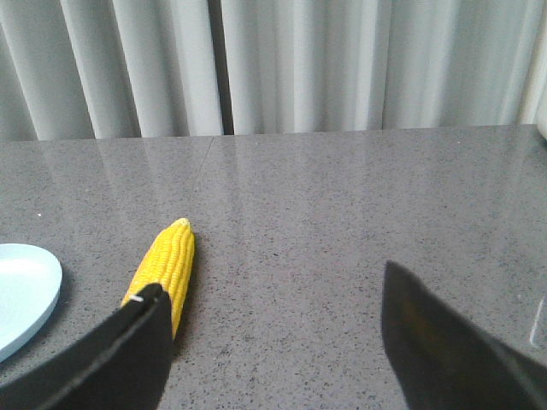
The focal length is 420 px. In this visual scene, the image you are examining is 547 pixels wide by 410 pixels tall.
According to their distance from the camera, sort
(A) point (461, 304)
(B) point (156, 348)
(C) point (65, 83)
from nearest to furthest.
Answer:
1. (B) point (156, 348)
2. (A) point (461, 304)
3. (C) point (65, 83)

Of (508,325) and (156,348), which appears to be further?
(508,325)

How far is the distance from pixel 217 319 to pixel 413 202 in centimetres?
29.9

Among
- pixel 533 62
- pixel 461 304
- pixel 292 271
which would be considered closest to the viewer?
pixel 461 304

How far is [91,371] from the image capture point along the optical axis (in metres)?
0.073

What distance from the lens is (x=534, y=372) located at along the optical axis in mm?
68

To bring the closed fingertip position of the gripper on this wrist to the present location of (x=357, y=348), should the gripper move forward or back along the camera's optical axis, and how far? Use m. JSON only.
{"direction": "forward", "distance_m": 0.232}

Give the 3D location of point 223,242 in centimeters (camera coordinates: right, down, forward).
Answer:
(-5.5, 5.5, 48.7)

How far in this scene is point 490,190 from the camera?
0.559 m

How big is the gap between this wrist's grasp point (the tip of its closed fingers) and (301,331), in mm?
265

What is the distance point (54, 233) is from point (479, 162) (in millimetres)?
592

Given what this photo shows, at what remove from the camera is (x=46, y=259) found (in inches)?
17.38

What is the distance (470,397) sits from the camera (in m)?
0.071

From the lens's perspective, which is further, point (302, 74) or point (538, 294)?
point (302, 74)

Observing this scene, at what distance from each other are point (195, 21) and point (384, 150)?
373 mm

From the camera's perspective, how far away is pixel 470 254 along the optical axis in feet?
1.466

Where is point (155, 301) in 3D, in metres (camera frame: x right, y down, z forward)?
(-0.027, 0.026, 0.101)

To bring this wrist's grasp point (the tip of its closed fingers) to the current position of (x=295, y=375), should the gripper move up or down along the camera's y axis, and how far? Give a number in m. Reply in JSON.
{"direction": "down", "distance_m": 0.108}

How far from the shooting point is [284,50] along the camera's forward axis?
0.720m

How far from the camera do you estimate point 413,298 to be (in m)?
0.097

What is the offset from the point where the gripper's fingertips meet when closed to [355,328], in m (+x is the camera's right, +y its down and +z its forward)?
(0.070, 0.084, 0.250)

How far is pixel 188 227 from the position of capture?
0.461m

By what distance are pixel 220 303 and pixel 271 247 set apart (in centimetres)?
9.9

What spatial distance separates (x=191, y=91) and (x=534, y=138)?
58.7cm

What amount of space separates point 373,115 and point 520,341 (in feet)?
1.622

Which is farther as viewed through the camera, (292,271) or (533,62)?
(533,62)

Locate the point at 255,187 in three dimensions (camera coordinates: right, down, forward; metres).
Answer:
(-0.021, -0.011, 0.598)
